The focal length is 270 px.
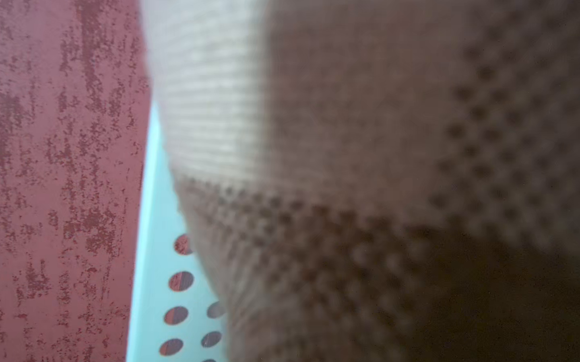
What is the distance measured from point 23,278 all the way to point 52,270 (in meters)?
0.028

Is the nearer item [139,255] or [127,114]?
[139,255]

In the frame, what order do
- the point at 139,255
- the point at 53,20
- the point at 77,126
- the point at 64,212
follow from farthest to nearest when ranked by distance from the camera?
the point at 64,212 → the point at 77,126 → the point at 53,20 → the point at 139,255

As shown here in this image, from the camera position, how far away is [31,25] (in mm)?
276

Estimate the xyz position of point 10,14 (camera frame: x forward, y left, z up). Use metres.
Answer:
(0.268, 0.238, 0.132)

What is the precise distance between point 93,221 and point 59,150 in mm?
93

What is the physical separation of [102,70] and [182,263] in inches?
10.82

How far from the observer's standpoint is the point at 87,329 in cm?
44.8

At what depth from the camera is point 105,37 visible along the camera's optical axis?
29.9cm

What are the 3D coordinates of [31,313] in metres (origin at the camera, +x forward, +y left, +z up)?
(0.397, 0.347, -0.169)

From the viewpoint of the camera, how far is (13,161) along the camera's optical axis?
12.33 inches

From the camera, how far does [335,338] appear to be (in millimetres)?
58

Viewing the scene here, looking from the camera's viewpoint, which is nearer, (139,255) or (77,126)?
(139,255)

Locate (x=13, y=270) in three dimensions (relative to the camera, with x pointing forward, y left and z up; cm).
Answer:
(36.2, 33.5, -10.3)

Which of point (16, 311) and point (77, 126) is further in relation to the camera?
point (16, 311)

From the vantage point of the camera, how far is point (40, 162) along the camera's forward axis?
32.4 centimetres

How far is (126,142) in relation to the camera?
34.9 centimetres

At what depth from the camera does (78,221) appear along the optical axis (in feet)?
1.204

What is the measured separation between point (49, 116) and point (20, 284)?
0.710 feet

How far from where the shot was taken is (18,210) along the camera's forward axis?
0.336 metres

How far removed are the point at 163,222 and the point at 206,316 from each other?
0.180ft

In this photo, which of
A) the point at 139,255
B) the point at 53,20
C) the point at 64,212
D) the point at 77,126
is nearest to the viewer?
the point at 139,255

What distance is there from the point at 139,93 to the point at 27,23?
9.3 cm
